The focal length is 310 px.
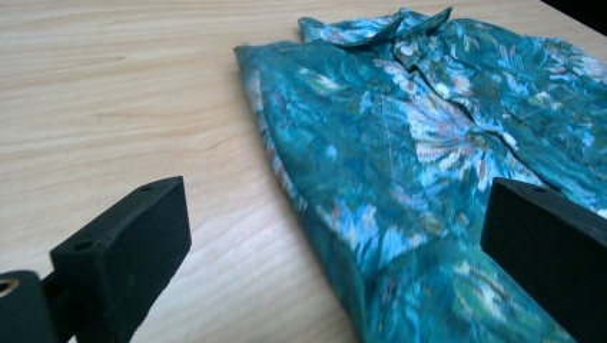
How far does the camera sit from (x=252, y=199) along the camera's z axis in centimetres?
17.1

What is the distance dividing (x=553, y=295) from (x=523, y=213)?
0.018 m

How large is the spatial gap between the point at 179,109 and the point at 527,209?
7.66 inches

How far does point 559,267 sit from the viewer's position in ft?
0.210

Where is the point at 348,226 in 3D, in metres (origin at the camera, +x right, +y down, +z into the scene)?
(0.020, 0.025, 0.142)

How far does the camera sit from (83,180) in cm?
15.9

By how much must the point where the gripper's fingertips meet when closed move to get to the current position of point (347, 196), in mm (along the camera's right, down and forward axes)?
(12, 5, 42)

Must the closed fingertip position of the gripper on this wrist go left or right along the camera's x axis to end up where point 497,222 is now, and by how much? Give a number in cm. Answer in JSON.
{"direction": "right", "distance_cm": 4.0}

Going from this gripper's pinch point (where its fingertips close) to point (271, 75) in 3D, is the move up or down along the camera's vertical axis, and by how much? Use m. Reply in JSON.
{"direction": "up", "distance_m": 0.071}

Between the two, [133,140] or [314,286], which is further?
[133,140]

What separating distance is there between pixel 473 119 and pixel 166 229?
254 mm

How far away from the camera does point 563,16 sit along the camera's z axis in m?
0.481

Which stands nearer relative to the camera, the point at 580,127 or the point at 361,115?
the point at 361,115

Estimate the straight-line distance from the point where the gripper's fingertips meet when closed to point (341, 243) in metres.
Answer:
0.035

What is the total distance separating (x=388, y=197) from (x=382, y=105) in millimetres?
92

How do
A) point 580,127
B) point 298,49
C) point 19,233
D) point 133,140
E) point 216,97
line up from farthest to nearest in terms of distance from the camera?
point 580,127
point 298,49
point 216,97
point 133,140
point 19,233

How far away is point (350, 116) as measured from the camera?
0.708 feet

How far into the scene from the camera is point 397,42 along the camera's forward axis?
0.290 metres

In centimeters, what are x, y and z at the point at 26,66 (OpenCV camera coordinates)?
(-18.2, -6.9, 20.2)

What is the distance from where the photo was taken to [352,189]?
161 millimetres

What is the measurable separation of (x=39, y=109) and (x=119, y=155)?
61 mm

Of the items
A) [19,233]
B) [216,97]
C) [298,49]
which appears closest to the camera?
[19,233]

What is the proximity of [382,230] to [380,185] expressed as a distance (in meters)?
0.039

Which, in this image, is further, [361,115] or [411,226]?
[361,115]

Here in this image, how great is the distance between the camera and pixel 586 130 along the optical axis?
0.272 meters

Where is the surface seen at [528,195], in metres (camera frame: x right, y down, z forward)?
(0.052, 0.005, 0.071)

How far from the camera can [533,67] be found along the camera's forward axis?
0.332 meters
